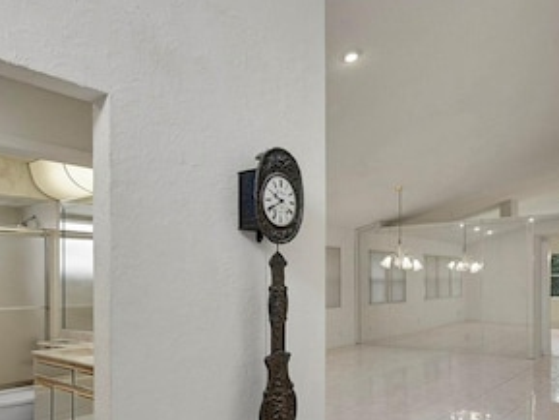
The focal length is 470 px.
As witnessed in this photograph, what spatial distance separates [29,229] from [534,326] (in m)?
7.14

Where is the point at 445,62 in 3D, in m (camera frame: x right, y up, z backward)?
(1.50, 1.27, -4.50)

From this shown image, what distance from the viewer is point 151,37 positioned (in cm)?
188

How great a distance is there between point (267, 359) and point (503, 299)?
271 inches

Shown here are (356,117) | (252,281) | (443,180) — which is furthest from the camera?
(443,180)

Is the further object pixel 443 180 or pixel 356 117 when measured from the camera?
pixel 443 180

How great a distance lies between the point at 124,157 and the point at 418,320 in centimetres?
867

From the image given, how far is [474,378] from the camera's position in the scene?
5762mm

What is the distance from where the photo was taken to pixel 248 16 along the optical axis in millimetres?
2312

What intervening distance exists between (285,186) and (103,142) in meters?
0.80

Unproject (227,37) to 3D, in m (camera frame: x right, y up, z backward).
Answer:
(-0.23, 0.72, -2.19)

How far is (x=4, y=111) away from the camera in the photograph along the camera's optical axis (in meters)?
2.36

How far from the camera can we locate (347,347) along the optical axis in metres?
8.40

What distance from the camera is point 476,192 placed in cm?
868

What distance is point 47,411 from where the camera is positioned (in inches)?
122

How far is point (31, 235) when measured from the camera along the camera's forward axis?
429cm

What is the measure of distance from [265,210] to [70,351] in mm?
2197

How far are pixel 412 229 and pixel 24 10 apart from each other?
316 inches

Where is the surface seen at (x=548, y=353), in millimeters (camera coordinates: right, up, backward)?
(4407, -2384, -7449)

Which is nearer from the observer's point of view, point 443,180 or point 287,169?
point 287,169

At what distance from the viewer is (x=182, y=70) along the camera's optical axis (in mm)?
1974

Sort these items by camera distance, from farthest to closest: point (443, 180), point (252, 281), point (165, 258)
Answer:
point (443, 180), point (252, 281), point (165, 258)

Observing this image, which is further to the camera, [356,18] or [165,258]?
[356,18]
